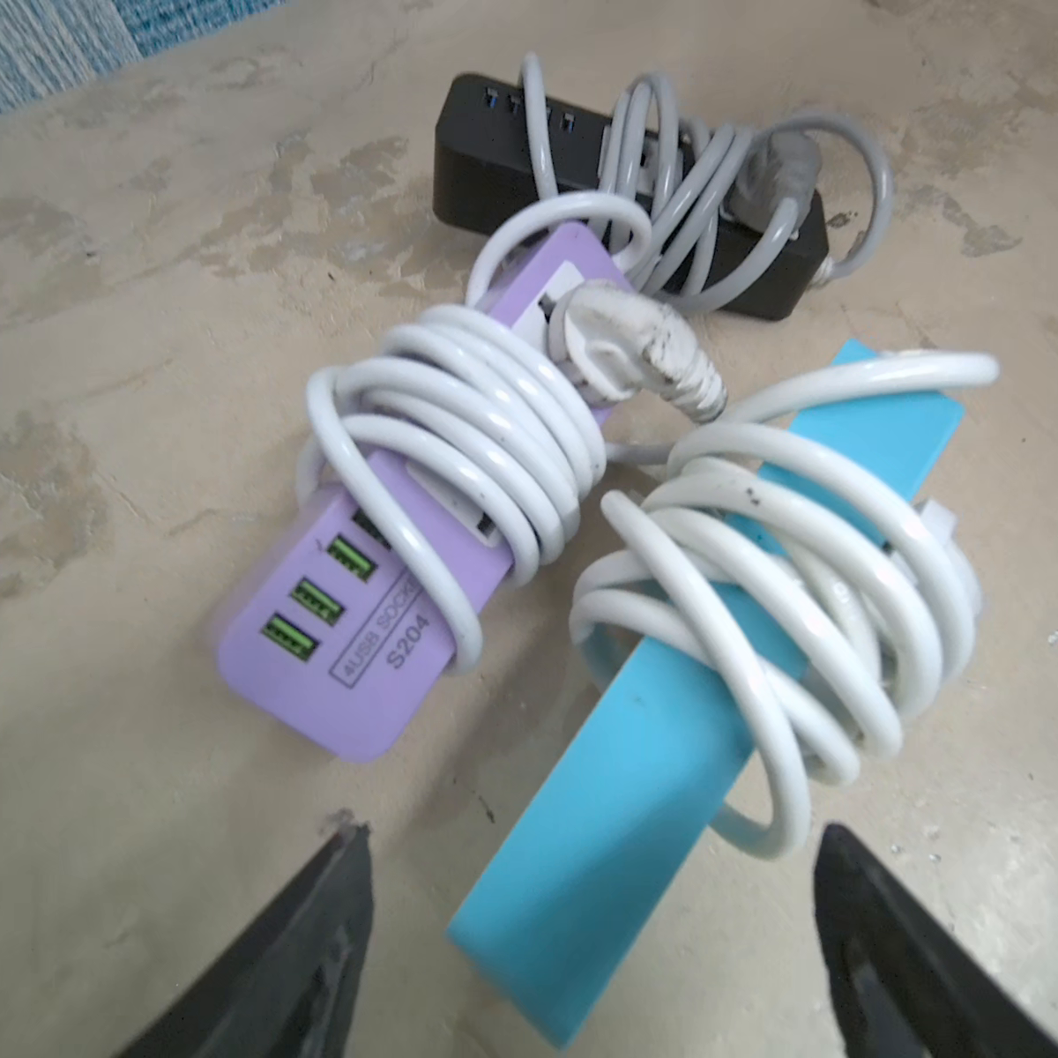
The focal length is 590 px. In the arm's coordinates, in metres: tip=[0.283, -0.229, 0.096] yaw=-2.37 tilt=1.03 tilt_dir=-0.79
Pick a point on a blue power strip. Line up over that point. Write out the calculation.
Blue power strip: at (629, 733)
Spot straight below the gripper: (598, 858)
Error right in the image: about 0.007 m
Error up in the image: about 0.021 m
Image right, in the arm's axes = (cos(yaw), sin(yaw)) = (cos(-2.37), sin(-2.37)) = (-0.717, -0.697)
Image up, in the arm's axes = (-sin(yaw), cos(yaw)) = (0.697, -0.717)
Move = error right * image right + error up * image up = 0.007 * (-0.717, -0.697) + 0.021 * (0.697, -0.717) = (0.010, -0.020) m
New position = tip + move = (0.283, -0.229) + (0.010, -0.020) = (0.293, -0.249) m
Distance to move = sqrt(0.010^2 + (-0.020)^2) = 0.022 m
Already lined up (within 0.02 m)? 0.022 >= 0.02, so no
